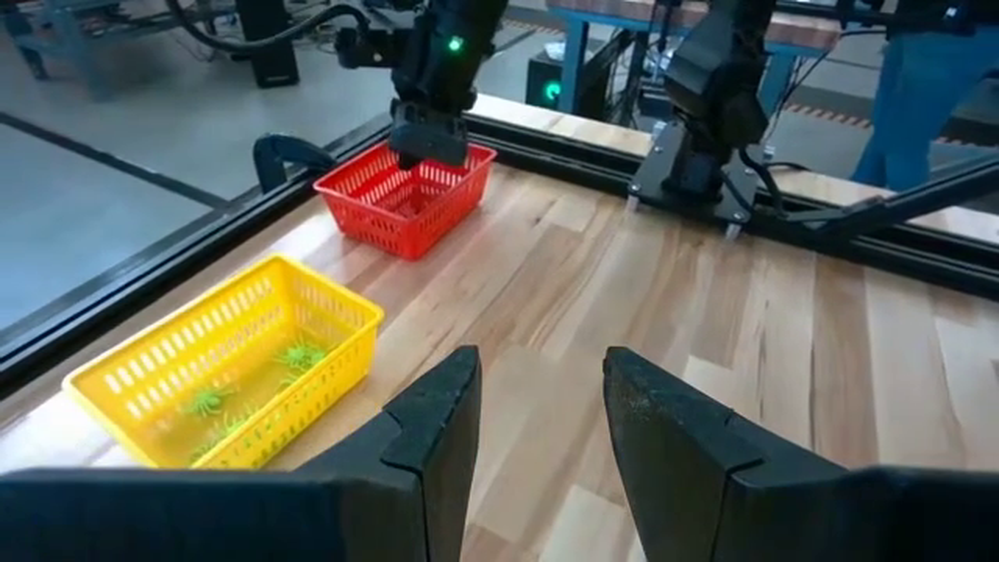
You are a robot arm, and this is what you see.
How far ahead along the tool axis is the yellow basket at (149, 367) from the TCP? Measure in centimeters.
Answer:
Roughly 18.6 cm
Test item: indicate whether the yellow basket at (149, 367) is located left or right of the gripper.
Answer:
Left
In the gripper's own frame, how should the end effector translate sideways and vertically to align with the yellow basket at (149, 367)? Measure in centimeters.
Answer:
23.7 cm to the left; 10.4 cm down
